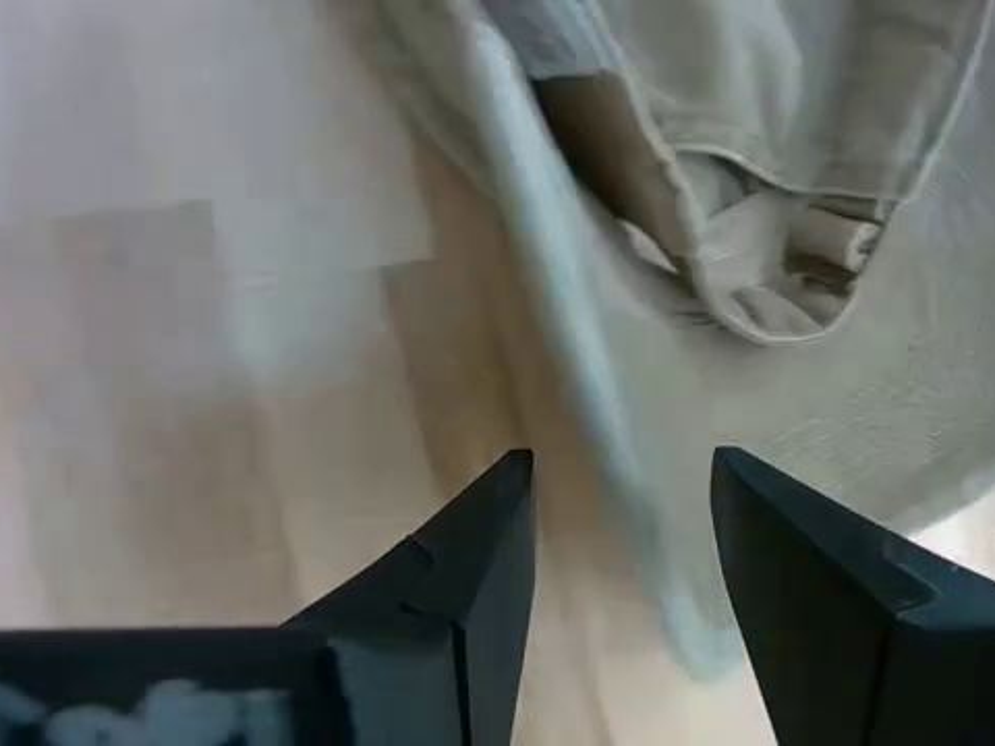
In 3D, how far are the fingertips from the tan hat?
The gap is 0.094 m.
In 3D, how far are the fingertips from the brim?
The gap is 0.096 m.
